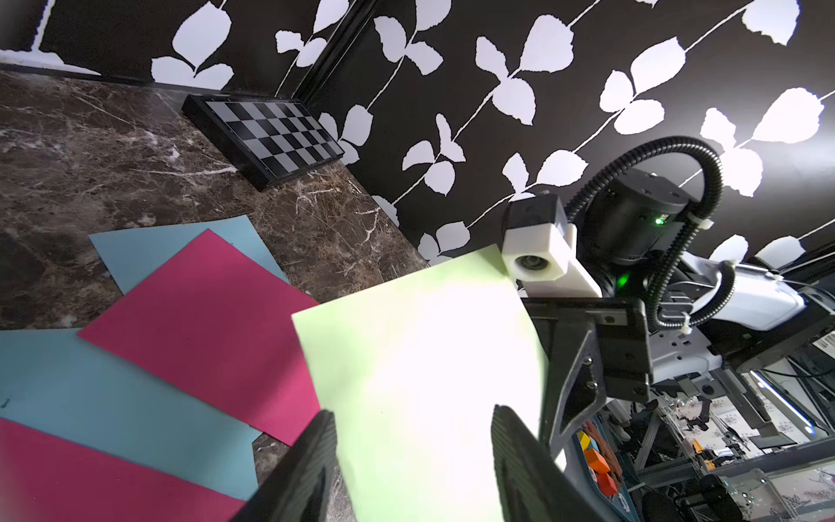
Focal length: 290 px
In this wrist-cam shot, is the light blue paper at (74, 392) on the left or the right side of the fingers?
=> left
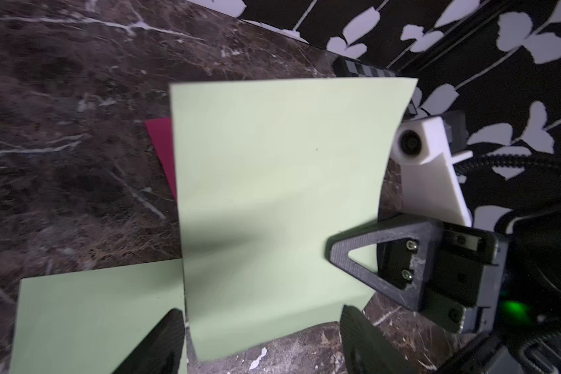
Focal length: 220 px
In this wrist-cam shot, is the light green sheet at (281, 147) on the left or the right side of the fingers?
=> right
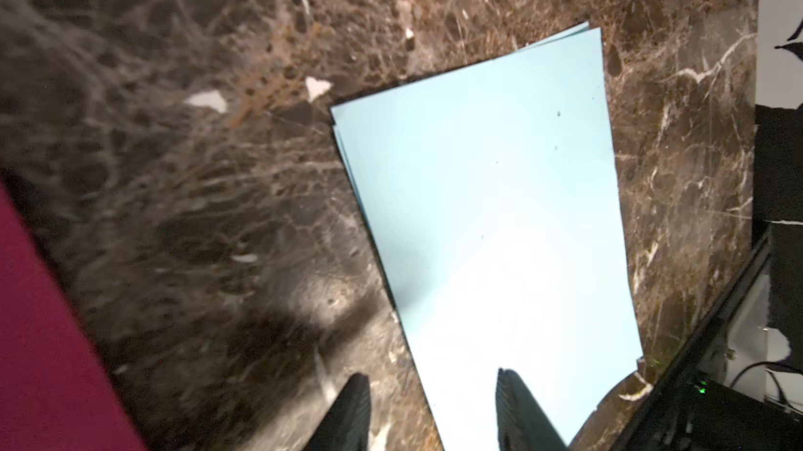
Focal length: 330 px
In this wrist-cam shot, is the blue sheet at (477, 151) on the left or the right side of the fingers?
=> right
